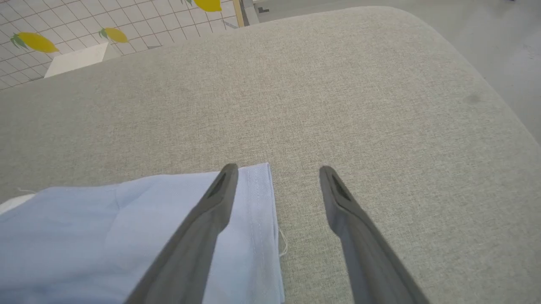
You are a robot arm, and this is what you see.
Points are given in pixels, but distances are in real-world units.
Between point 136,160 and point 385,133, the distance is 242 mm.
Measured from the camera, the farther of point 476,56 and point 316,92 is point 476,56.
The distance from the camera to point 481,255 is 153 mm.
Point 136,160 has a depth from the camera of 199 mm.
A string stretched from point 316,92 to point 476,56 would measure 956 mm.
